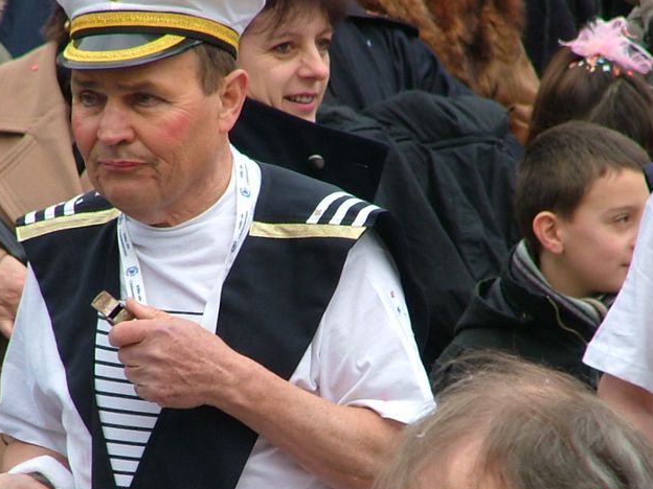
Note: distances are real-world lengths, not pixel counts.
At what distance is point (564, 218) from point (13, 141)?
1.61 m

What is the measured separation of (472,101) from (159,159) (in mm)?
4973

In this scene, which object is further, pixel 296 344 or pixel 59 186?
pixel 59 186

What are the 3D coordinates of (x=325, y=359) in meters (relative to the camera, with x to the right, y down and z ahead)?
(0.00, 0.23, 7.01)

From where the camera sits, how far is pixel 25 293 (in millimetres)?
7605

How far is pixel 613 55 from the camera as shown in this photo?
39.7 ft

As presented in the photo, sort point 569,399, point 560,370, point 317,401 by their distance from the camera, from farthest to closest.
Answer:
point 560,370, point 317,401, point 569,399

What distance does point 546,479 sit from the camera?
17.5 feet

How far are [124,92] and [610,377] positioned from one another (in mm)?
1411

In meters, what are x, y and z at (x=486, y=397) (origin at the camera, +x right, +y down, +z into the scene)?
(0.26, 0.25, 5.66)

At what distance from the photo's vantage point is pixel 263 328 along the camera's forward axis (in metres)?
6.95

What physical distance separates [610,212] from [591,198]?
0.07 m

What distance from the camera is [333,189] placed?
735 cm

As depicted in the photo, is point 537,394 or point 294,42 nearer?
point 537,394

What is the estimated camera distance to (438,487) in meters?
5.45

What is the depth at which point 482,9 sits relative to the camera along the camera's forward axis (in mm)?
13751

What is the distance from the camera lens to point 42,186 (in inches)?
396

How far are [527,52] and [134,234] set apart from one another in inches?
324

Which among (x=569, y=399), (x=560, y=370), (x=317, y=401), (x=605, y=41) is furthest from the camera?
(x=605, y=41)

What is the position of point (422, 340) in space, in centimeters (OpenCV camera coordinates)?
(20, 20, 746)

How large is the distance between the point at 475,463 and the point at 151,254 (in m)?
1.89

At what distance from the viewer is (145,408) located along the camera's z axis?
23.0ft

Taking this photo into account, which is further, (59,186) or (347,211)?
(59,186)
